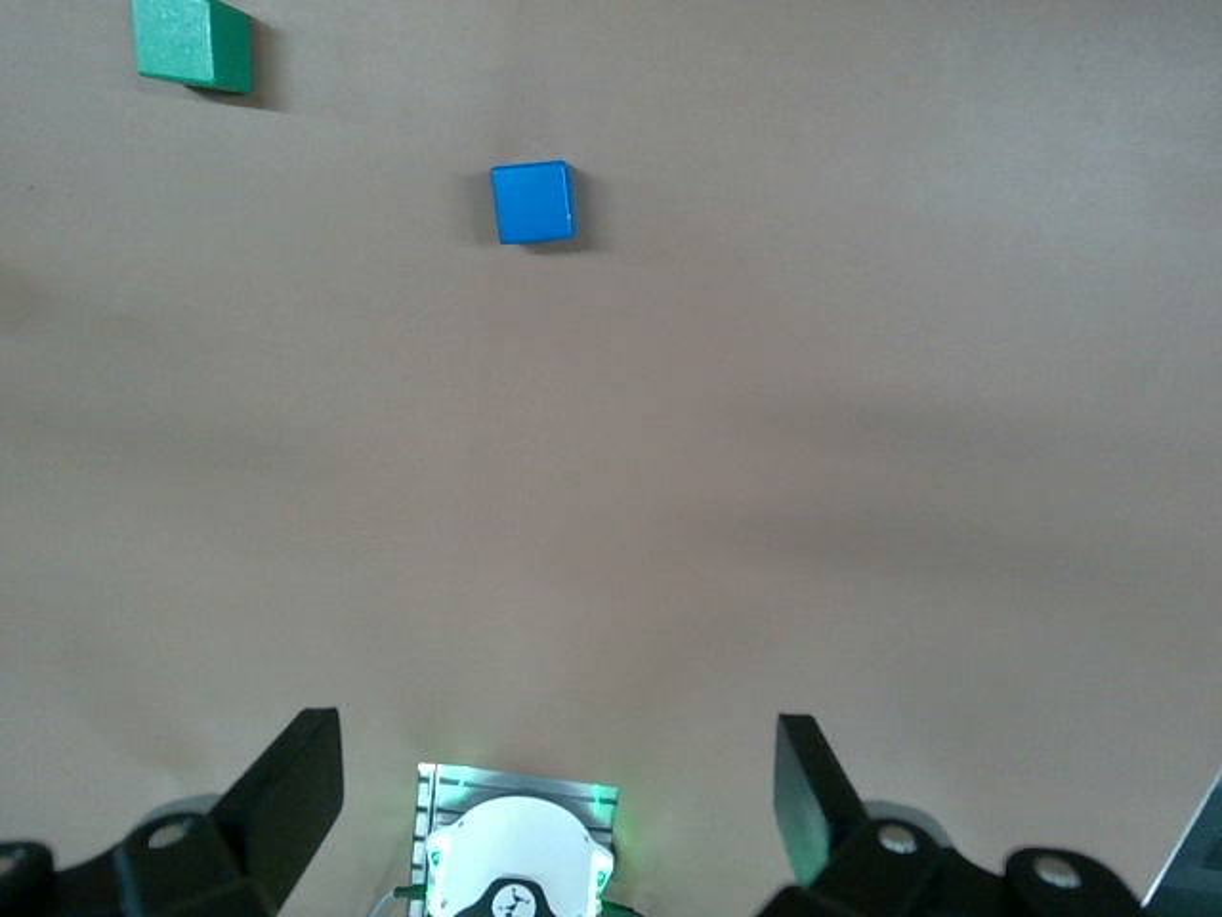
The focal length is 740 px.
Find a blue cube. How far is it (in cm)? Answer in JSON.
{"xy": [531, 199], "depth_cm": 48.1}
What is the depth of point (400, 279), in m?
0.551
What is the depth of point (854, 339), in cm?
56.9
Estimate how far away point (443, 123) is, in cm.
51.5
